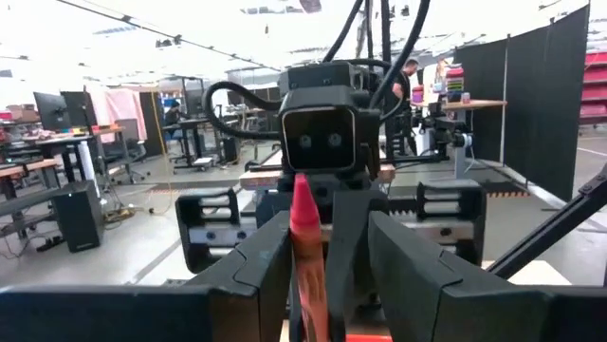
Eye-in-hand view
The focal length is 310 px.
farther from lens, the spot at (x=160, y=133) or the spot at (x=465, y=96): spot at (x=160, y=133)
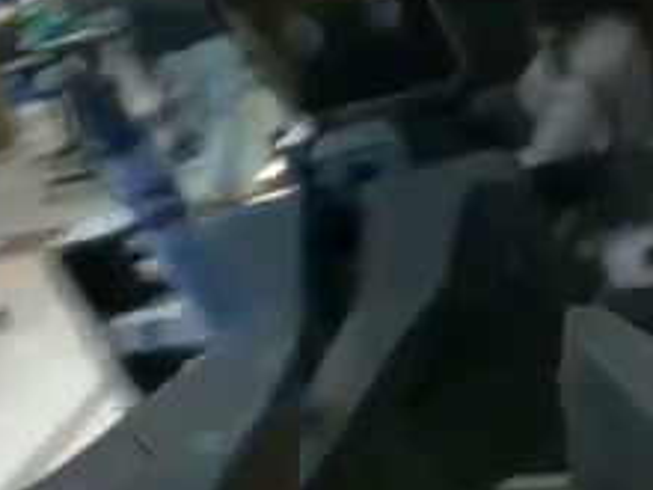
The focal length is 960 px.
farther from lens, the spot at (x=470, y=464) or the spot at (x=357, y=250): spot at (x=357, y=250)
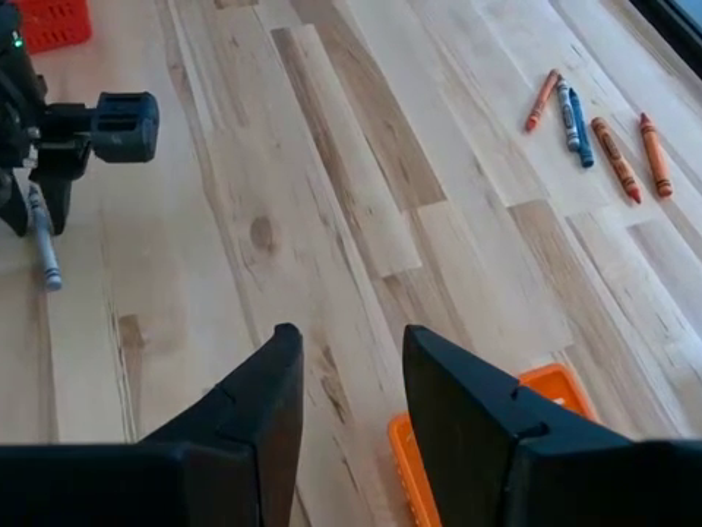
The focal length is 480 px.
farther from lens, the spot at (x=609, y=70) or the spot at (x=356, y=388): spot at (x=609, y=70)
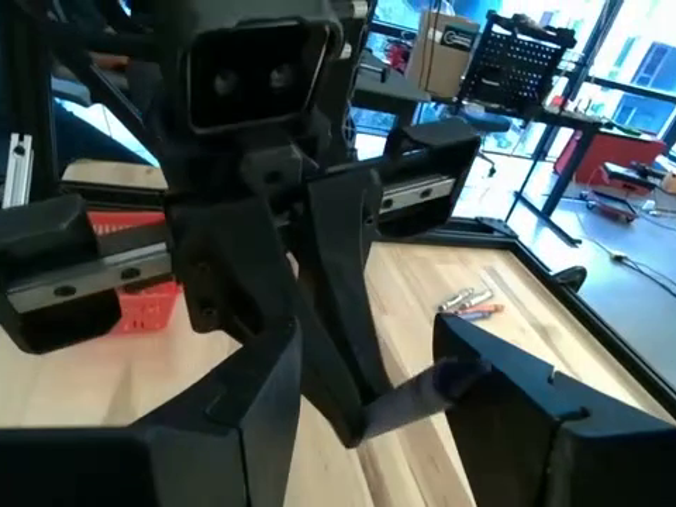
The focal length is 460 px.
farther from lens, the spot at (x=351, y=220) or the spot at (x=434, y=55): spot at (x=434, y=55)
